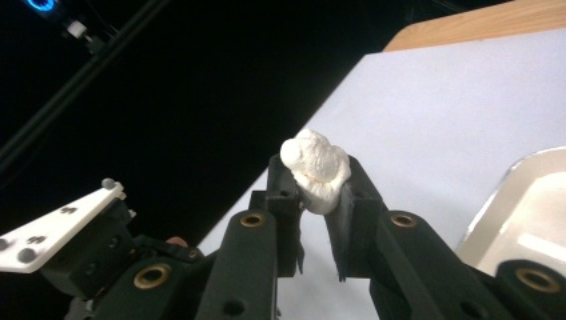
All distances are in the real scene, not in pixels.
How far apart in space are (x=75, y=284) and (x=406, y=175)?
267mm

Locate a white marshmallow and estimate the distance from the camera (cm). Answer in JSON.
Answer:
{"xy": [315, 160], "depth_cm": 9.1}

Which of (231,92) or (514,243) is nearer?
(514,243)

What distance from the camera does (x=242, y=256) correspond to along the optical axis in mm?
59

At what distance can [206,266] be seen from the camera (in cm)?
6.5

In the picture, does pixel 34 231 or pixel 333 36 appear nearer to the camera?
pixel 34 231

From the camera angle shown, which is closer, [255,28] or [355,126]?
[355,126]

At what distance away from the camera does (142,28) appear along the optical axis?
2.793ft

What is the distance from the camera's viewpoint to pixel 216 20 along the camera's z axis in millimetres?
927

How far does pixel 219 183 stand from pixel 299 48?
565 mm

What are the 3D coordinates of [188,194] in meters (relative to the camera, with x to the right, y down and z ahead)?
(-0.322, 0.118, 0.999)

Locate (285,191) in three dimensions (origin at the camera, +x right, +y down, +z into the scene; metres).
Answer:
(0.001, 0.009, 0.084)

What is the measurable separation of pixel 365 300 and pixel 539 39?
11.75 inches

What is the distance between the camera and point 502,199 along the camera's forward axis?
19.5cm

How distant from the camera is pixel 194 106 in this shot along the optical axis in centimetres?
94.6

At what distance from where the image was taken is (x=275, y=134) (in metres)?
1.076

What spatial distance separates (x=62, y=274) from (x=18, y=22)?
3.094 feet

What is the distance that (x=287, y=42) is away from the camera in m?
1.030
